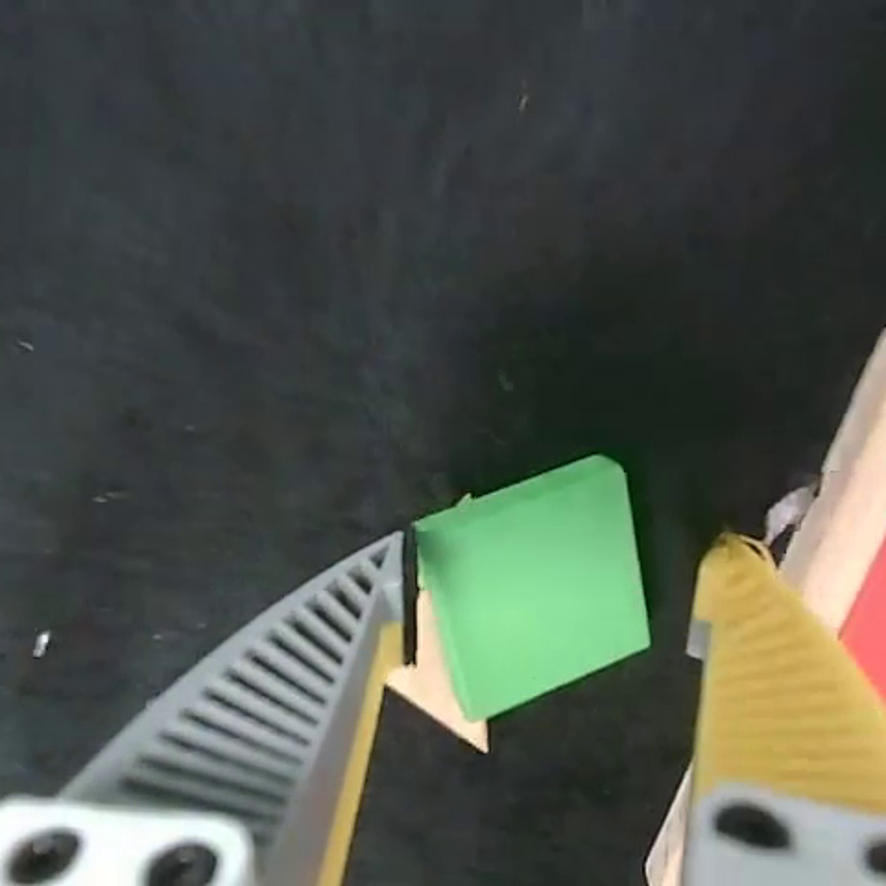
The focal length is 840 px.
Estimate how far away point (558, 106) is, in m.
0.120
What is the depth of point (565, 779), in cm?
15.6
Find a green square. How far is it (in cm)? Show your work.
Position in the image: (534, 586)
Endpoints: (437, 622), (638, 554)
Apparent size = √((638 − 437)² + (622 − 554)²) = 212 px
Physical size ≈ 3.4 cm
Distance = focal length × physical size / apparent size = 840 × 3.4 / 212 = 13.5 cm
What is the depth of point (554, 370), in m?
0.133
